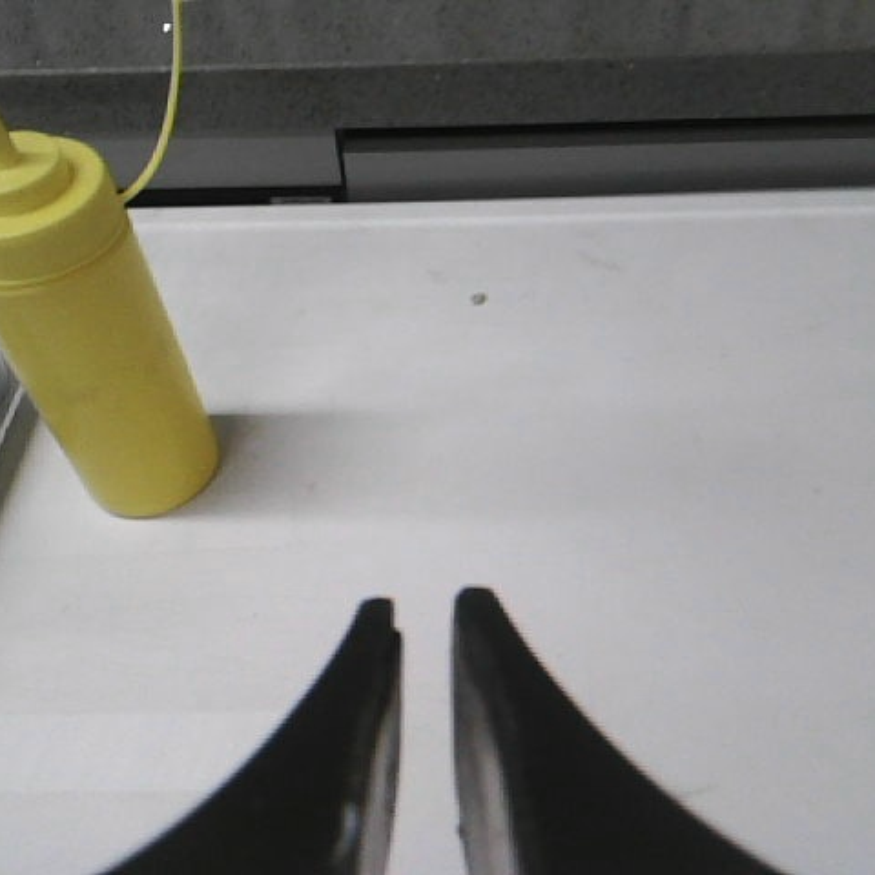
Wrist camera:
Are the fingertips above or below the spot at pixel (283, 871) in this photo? Above.
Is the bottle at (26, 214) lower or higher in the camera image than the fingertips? Higher.
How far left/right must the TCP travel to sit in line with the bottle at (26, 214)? Left 134 millimeters.
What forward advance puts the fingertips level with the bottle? 199 millimeters.
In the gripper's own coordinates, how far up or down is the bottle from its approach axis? Up 29 millimeters.
